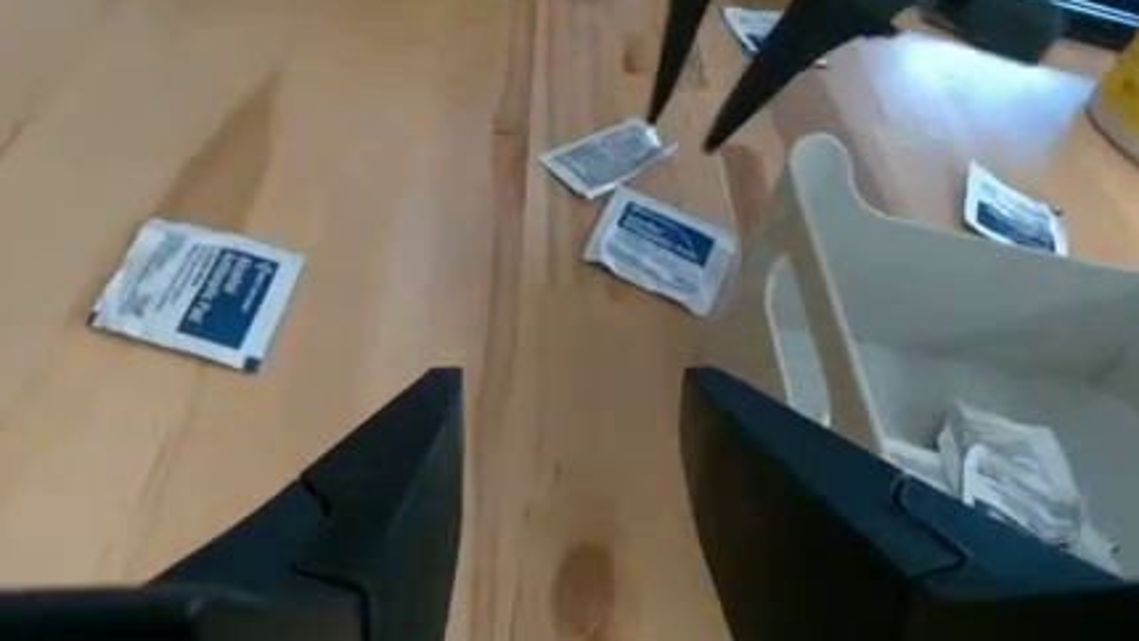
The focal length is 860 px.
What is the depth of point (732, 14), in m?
0.49
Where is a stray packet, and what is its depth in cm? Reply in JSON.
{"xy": [197, 295], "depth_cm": 26.1}
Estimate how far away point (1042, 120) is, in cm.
48.7
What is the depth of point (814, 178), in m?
0.25
